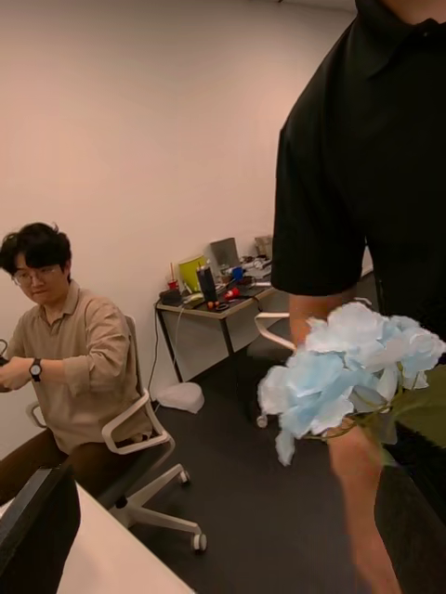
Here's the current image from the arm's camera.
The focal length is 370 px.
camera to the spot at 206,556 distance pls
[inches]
~55.8 inches
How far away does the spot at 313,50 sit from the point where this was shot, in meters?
~3.332 meters
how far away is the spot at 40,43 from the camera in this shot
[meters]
~2.021 meters
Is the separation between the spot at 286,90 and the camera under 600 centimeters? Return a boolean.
True
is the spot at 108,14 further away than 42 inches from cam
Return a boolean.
True
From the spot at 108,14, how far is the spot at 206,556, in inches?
~116.2 inches
